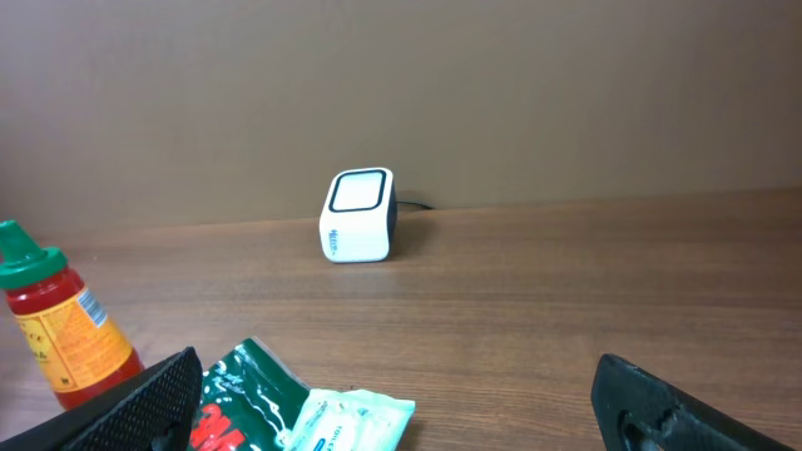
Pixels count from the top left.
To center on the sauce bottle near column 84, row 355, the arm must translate left.
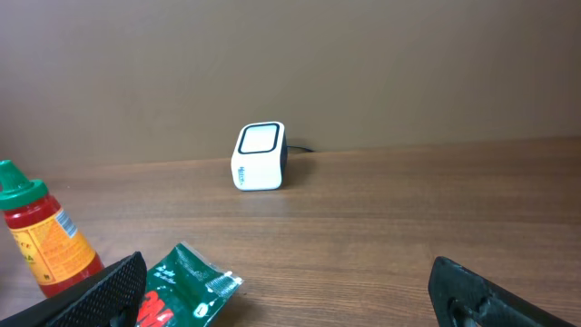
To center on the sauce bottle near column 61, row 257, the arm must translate left.
